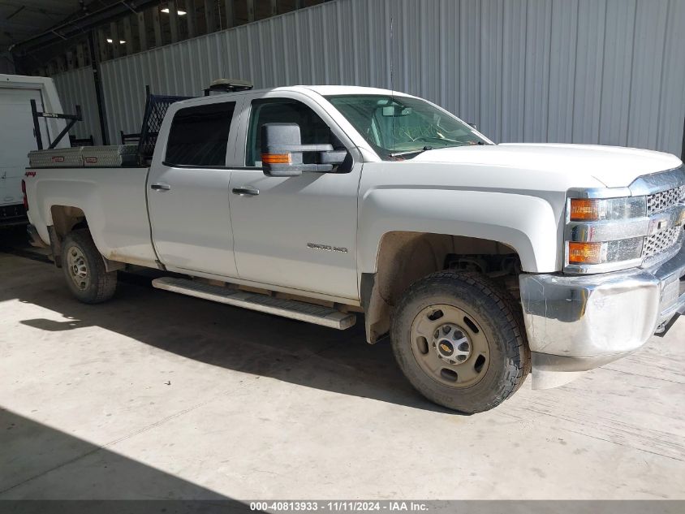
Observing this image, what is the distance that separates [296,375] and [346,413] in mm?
725

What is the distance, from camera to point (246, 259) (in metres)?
4.33

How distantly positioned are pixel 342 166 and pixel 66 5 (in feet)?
46.7

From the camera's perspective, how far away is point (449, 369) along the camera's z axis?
3.56m

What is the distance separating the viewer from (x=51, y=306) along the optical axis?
6334 millimetres

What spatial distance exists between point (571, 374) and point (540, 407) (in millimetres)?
500

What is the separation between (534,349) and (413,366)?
2.69 ft

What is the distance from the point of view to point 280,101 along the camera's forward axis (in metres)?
4.17

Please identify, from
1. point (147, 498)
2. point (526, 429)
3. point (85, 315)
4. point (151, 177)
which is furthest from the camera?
point (85, 315)

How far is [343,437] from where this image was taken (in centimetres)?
333

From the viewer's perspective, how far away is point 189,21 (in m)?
11.9

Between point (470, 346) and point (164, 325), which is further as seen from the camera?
point (164, 325)

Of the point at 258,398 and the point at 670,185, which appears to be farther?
the point at 258,398

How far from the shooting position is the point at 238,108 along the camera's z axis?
4.37 meters

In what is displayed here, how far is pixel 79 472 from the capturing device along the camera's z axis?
121 inches

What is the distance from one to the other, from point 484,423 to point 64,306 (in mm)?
4918

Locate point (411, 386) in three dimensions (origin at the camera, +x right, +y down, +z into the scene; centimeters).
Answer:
(48, 89, 391)

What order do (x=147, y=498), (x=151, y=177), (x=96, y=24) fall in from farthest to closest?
(x=96, y=24), (x=151, y=177), (x=147, y=498)

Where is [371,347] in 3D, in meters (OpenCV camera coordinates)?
(0.24, 0.76, 4.78)

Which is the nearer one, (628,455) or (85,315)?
(628,455)

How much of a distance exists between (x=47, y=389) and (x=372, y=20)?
6569mm

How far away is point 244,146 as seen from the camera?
14.1 ft

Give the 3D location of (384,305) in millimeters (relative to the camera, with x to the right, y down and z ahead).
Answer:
(285, 332, 3849)
